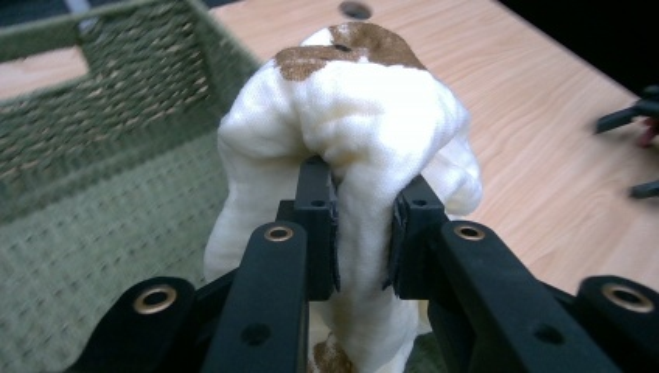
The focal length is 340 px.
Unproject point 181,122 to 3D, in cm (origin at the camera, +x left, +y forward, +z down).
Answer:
(14.2, 32.5, -6.2)

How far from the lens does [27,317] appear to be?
22.3cm

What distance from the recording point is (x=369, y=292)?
0.098m

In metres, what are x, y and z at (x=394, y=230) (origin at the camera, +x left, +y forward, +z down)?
(-0.018, 0.090, 0.012)

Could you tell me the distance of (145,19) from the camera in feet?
0.821

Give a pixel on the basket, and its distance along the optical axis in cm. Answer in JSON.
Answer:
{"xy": [94, 156], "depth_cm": 29.2}

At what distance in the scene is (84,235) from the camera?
257mm

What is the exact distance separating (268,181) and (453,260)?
0.076m

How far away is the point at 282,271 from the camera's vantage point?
0.206ft

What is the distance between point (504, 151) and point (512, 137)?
0.097 feet

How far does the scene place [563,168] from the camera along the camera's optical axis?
388mm

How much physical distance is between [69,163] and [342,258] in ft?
0.968

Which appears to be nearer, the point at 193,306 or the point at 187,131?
the point at 193,306

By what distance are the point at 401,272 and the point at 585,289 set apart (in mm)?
38

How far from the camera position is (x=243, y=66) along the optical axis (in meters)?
0.236

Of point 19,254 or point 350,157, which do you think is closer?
point 350,157

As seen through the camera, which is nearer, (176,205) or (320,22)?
(176,205)

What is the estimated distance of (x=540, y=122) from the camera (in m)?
0.427
